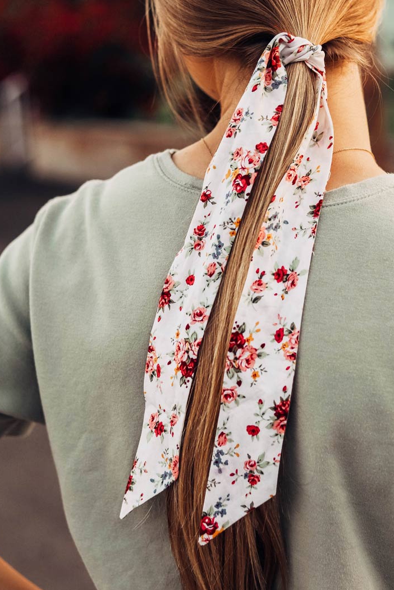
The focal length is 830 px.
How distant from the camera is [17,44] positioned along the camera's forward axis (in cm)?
1121

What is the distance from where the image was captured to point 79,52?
1055cm

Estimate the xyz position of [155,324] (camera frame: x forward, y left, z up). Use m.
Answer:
(1.03, 0.05, -0.04)

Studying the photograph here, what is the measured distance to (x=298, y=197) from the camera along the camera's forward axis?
38.4 inches

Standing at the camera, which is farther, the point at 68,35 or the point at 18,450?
the point at 68,35

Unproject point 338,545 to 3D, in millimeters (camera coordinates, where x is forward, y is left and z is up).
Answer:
(976, -166, -293)

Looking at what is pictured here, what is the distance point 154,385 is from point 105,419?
0.11 metres

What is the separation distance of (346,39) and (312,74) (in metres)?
0.11

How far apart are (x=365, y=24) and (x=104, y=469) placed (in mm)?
701

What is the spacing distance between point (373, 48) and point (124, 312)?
609 mm

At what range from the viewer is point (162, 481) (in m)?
1.03

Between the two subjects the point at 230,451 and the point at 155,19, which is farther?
the point at 155,19

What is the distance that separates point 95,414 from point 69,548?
2347 mm

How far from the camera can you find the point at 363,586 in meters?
0.99

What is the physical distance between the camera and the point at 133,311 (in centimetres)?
106

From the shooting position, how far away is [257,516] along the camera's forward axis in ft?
3.32

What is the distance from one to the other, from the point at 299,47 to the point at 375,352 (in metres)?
0.38

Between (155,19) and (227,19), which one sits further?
(155,19)

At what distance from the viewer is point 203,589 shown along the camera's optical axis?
1051 millimetres

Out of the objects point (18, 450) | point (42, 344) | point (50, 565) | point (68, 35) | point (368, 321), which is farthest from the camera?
point (68, 35)

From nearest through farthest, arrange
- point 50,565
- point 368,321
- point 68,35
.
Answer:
point 368,321 → point 50,565 → point 68,35

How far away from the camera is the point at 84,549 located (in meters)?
1.17

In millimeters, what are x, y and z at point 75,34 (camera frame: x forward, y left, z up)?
(10589, 1576, 3378)
